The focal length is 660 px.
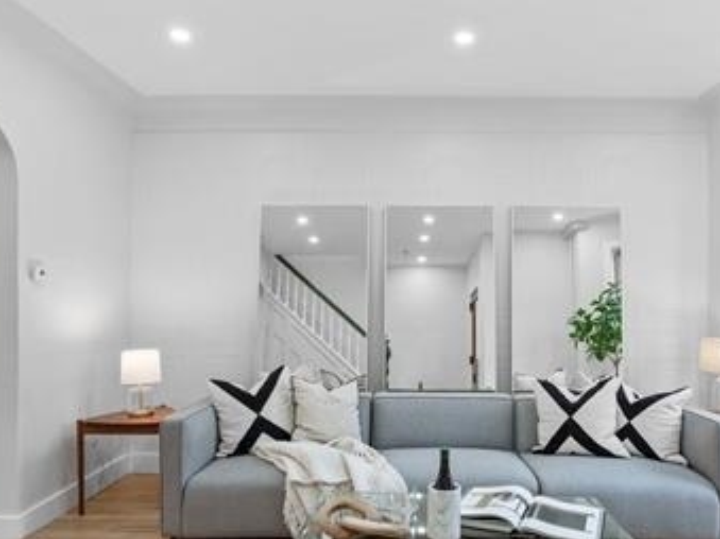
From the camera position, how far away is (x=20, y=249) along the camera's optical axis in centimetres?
357

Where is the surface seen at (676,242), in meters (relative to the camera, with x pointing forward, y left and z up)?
(4.47, -2.21, 0.18)

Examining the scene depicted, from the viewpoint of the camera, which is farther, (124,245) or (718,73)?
(124,245)

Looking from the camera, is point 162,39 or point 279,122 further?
point 279,122

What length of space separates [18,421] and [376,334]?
216 cm

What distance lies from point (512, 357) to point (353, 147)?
1.85m

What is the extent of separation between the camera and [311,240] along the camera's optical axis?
4.66m

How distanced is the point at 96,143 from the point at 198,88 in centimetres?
74

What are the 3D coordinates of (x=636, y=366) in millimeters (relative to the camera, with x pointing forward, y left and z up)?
(4430, -1927, -675)

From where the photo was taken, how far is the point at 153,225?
15.9 ft

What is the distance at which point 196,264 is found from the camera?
4.81 m

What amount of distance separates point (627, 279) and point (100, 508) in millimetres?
3707

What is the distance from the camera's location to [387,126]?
470 cm

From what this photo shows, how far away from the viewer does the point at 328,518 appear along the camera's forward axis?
2.38 m

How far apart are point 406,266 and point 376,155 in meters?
0.81

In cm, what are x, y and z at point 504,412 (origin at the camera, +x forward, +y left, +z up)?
(401, -91, -90)

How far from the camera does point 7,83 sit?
3.53 m

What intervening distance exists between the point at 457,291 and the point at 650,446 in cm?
161

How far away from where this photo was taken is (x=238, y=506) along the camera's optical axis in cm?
332

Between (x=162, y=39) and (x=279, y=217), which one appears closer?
(x=162, y=39)

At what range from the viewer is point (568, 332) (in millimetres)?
4407
